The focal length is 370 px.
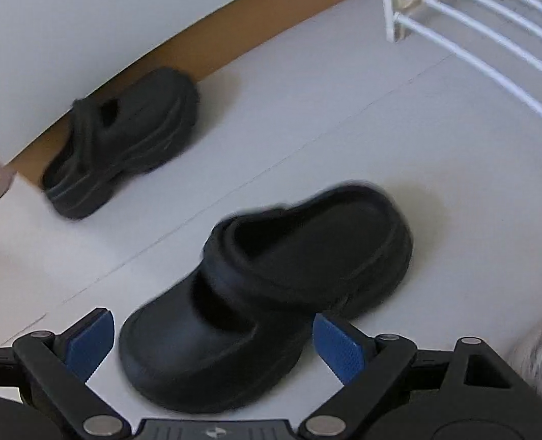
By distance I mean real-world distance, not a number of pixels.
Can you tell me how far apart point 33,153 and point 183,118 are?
24.2cm

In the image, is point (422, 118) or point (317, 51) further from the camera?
point (317, 51)

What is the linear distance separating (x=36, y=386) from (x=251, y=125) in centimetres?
41.4

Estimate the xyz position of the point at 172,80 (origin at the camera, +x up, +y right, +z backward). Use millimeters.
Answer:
(170, -114, -424)

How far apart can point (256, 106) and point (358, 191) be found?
0.23 m

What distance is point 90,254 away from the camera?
427 millimetres

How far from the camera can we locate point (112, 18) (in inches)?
15.02

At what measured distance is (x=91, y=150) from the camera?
1.341 ft

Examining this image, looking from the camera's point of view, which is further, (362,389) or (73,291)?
(73,291)

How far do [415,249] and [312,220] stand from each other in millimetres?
106

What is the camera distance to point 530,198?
29.8 centimetres

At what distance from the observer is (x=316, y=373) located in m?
0.29

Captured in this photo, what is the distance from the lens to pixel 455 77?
0.39 meters

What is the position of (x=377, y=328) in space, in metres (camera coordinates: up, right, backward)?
(-0.087, 0.089, -0.291)

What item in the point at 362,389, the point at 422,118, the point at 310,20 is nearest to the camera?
the point at 362,389

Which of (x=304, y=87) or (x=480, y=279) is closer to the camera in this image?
(x=480, y=279)

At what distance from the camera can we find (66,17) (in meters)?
0.35

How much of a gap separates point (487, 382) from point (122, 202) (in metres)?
0.45

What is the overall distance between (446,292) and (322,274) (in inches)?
4.75

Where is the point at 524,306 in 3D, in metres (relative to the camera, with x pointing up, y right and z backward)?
(-0.069, 0.215, -0.257)

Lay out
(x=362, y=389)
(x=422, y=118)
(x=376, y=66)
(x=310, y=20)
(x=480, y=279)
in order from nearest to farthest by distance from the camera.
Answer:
(x=362, y=389) → (x=480, y=279) → (x=422, y=118) → (x=376, y=66) → (x=310, y=20)

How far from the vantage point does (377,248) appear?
10.22 inches

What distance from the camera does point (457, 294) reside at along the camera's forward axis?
0.28 meters
